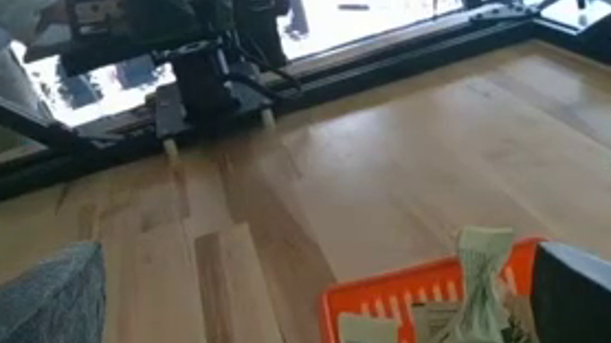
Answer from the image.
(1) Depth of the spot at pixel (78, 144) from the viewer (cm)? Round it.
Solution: 78
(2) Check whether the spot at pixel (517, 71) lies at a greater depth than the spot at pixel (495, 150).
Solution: yes
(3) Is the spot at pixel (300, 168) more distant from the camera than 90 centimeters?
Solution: no
